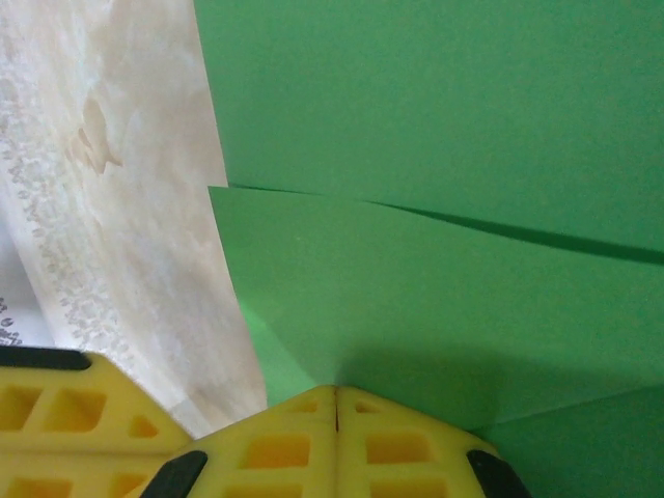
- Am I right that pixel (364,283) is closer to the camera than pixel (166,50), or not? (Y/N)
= Y
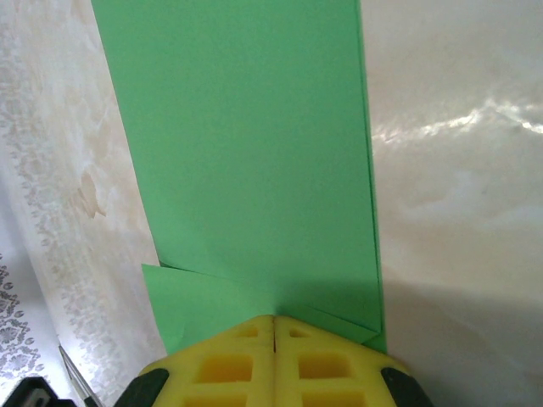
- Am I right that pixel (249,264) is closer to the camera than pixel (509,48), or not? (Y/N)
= N
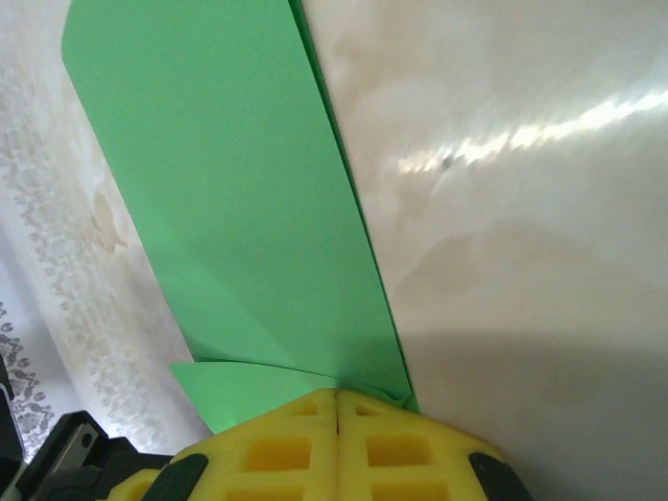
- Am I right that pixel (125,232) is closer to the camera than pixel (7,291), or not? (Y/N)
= Y
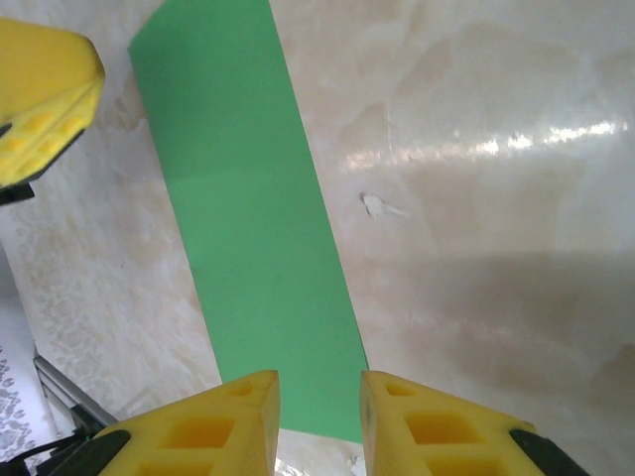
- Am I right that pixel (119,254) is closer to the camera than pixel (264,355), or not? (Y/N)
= N
